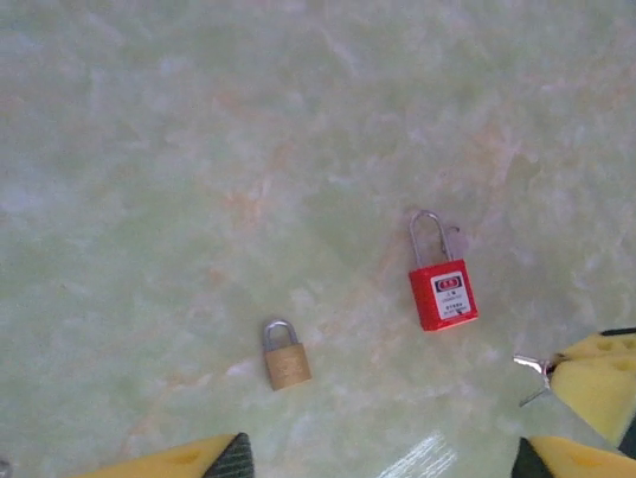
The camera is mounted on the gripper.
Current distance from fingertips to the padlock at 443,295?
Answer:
0.241 metres.
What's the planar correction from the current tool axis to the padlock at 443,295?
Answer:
0.040 metres to the right, 0.096 metres down.
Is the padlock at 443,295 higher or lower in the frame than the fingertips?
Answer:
Higher.
